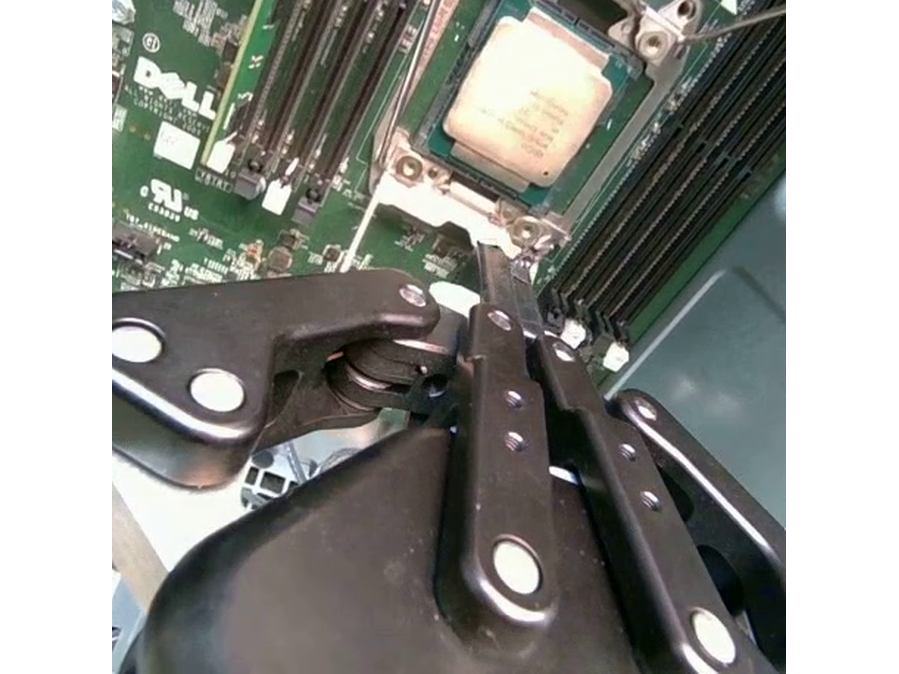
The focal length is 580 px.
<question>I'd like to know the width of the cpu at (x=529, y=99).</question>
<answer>1.7 inches.</answer>
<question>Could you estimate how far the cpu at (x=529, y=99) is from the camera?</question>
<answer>7.0 inches.</answer>
